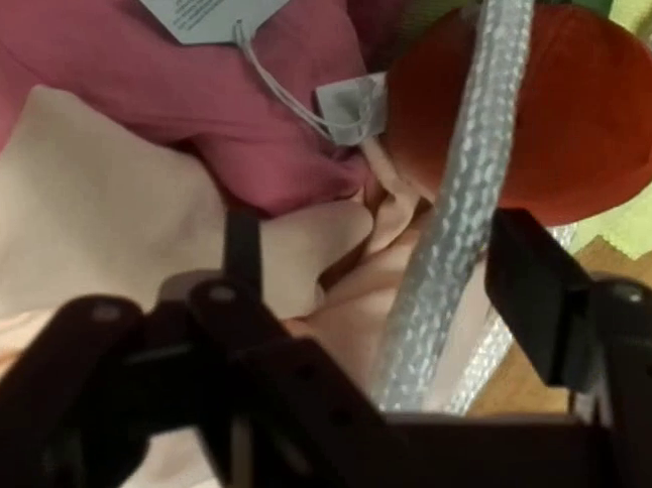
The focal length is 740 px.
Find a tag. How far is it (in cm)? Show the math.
Position in the image: (350, 98)
Endpoints: (349, 80), (363, 140)
Apparent size = √((363 - 349)² + (140 - 80)²) = 62 px
True size ≈ 1.8 cm
Distance from the camera = focal length × true size / apparent size = 740 × 1.8 / 62 = 21.5 cm
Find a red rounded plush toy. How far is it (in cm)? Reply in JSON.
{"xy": [598, 96], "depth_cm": 19.5}
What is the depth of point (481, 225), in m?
0.165
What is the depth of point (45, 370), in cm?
10.2
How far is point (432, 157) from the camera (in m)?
0.214
